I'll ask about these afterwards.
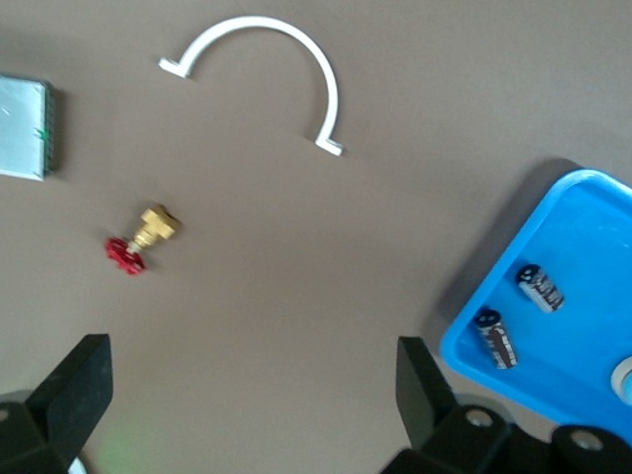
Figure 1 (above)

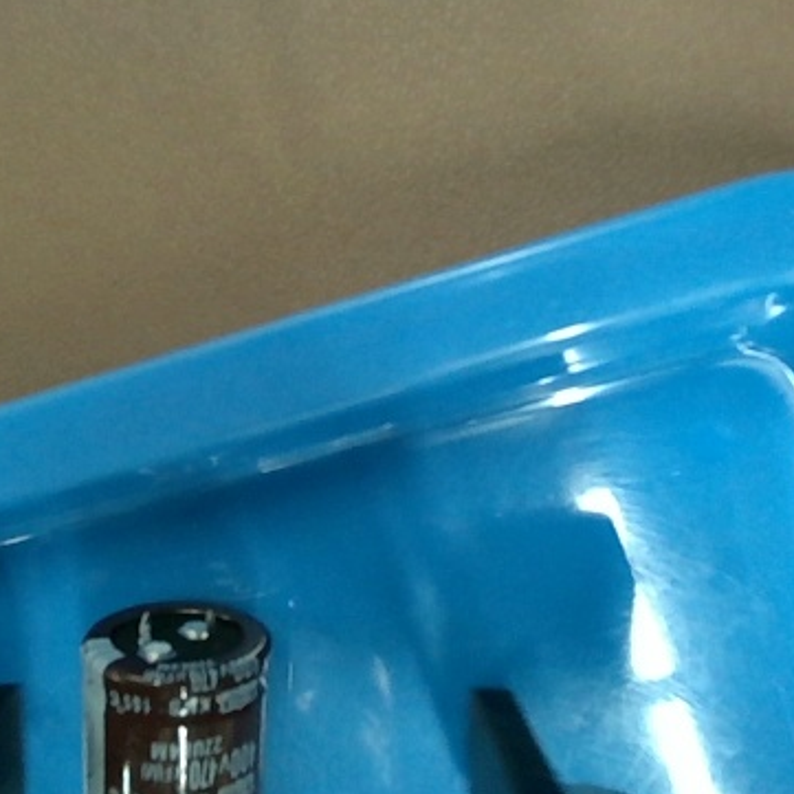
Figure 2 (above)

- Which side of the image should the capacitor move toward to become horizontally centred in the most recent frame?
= right
